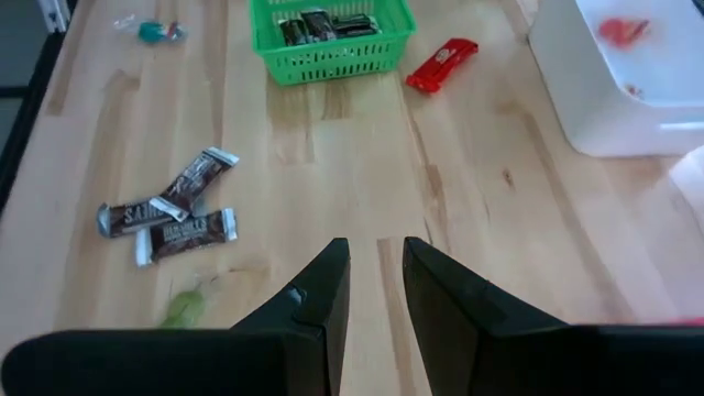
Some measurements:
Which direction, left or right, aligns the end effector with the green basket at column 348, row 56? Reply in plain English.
For the green basket at column 348, row 56, it's left.
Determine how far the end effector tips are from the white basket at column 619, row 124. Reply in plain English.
283mm from the fingertips.
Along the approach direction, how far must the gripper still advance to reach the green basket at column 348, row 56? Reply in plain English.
About 274mm along the axis.
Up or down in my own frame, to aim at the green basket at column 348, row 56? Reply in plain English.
It's up.
